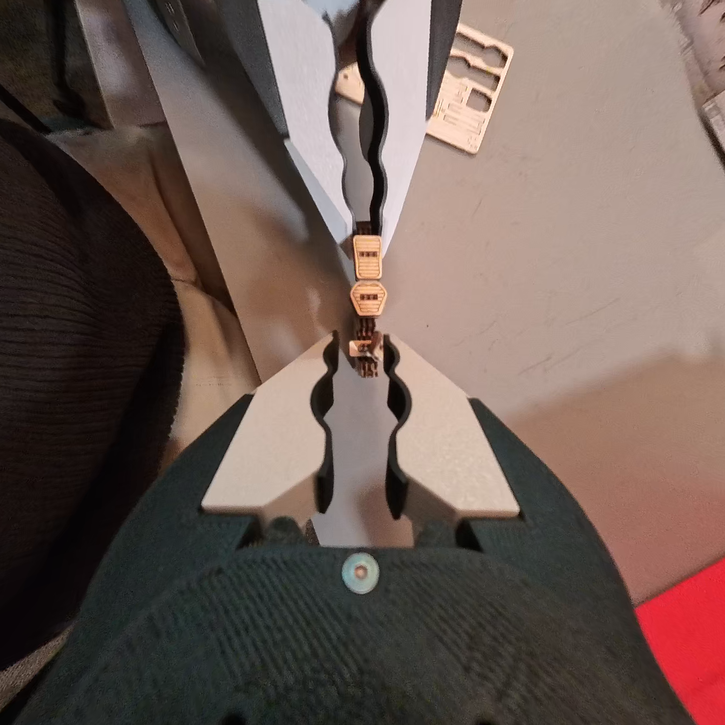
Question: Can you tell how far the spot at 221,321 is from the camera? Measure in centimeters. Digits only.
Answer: 26.9

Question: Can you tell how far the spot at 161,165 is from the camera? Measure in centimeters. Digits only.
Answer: 27.6

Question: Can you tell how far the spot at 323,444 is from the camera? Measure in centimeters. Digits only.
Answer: 7.8

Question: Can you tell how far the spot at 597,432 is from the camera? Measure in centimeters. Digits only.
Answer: 20.7

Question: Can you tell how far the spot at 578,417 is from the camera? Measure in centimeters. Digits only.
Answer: 20.7

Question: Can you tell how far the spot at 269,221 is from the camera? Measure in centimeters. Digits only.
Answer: 19.7

